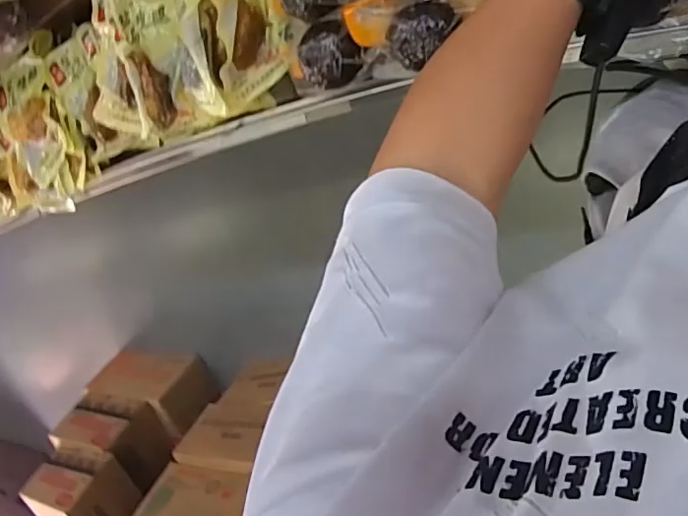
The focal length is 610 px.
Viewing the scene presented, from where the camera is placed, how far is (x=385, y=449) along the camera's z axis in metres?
0.206

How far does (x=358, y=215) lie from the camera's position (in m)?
0.309

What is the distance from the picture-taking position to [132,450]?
2010 mm

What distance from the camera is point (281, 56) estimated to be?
0.740 meters

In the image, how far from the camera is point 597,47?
372mm

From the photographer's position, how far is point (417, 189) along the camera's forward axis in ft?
0.974

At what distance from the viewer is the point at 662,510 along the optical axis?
14.8cm

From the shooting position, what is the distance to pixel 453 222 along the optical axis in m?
0.286
